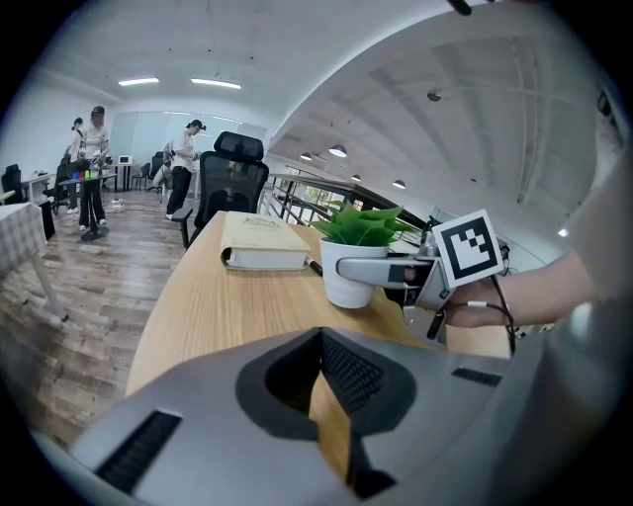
Could you estimate how far point (402, 270) is from the camera? (Unit: millimeters) Leave out the unit.
152
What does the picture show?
A wide-angle view of a bright office shows a wooden table with a thick book and a potted green plant, a hand-held device with a square black-and-white marker beside the pot, and people standing in the background.
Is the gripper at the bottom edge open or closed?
It looks open.
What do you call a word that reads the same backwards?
A palindrome.
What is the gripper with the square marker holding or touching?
A white plant pot.
